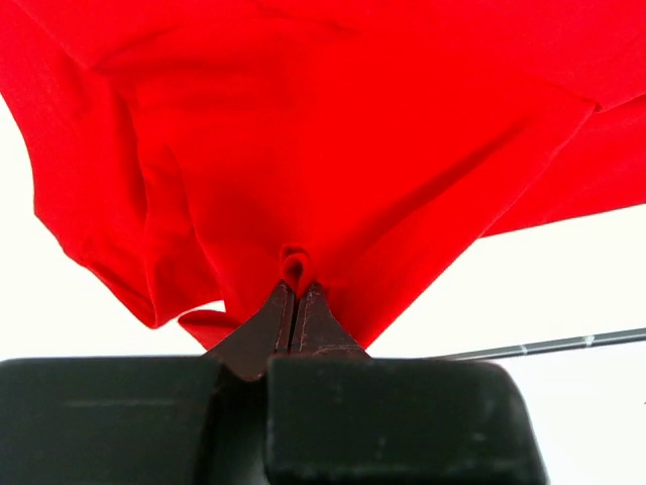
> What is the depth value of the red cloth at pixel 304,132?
8.1 inches
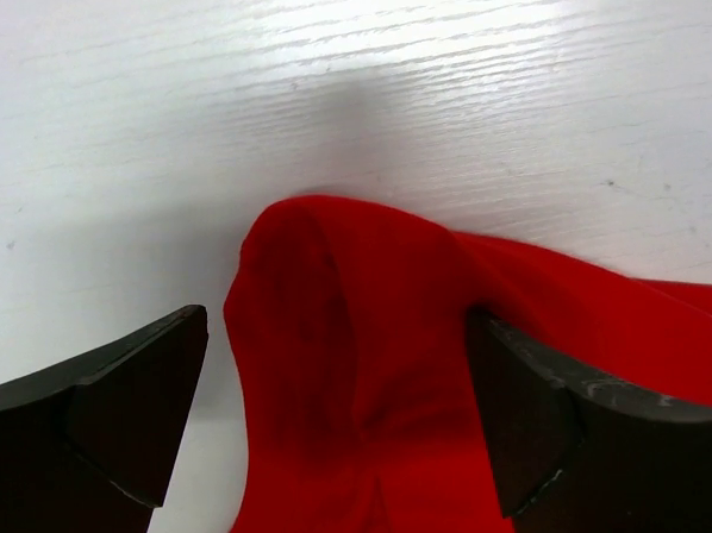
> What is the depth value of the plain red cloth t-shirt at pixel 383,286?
5.7 inches
